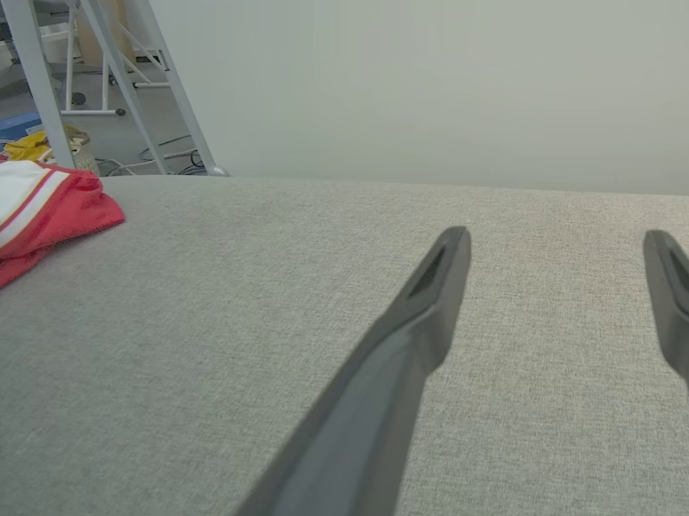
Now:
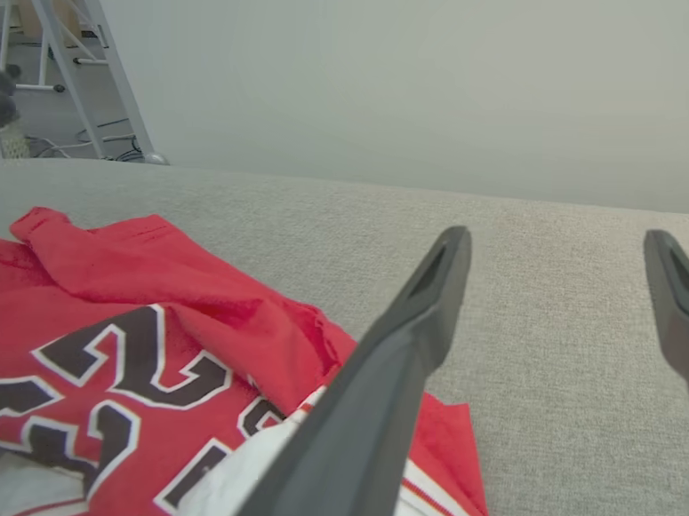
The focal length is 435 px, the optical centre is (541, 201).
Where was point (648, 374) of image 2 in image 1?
out of view
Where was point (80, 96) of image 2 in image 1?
[141, 118]
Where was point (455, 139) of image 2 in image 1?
[494, 137]
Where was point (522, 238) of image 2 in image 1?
[569, 228]
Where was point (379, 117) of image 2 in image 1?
[421, 120]
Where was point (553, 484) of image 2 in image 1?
[619, 455]
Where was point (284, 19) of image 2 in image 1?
[328, 32]
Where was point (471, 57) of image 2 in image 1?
[506, 55]
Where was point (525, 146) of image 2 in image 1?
[563, 140]
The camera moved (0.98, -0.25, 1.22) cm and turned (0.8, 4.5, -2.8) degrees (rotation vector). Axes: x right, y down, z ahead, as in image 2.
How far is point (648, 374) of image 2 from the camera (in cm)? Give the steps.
Same point in image 1: out of view, so can't triangulate
Depth by eye: about 25.4 cm
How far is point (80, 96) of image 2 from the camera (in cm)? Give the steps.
Same point in image 1: (141, 118)
Lens distortion: too large to triangulate
Depth by eye: about 113.3 cm
